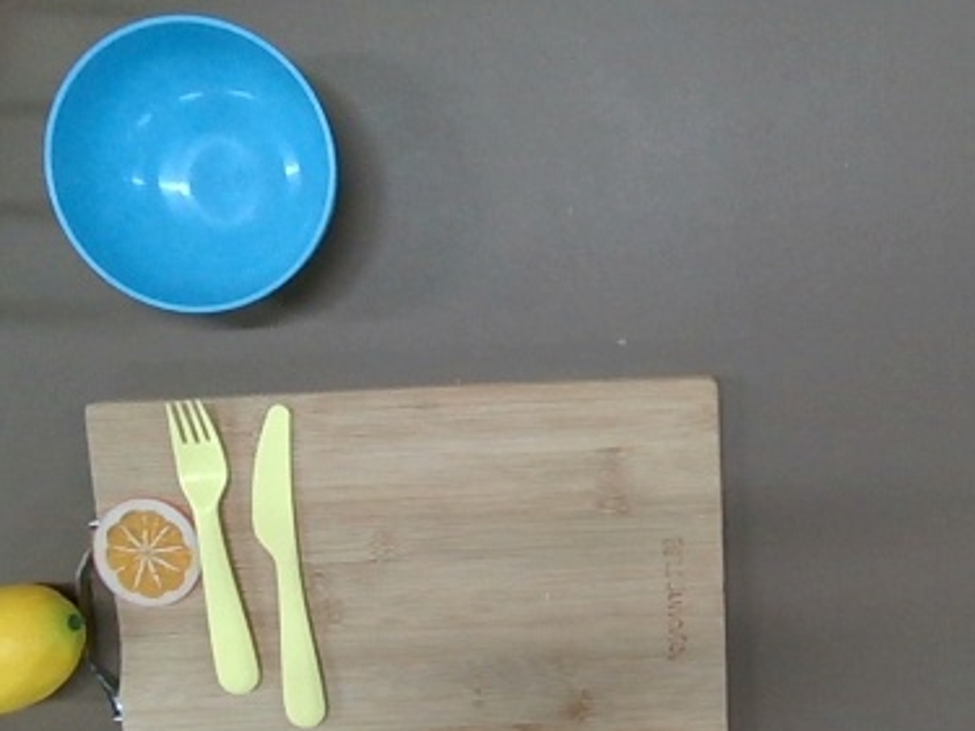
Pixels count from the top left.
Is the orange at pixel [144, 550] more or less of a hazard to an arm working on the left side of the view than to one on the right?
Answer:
more
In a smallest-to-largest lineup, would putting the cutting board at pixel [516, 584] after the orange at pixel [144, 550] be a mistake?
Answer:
no
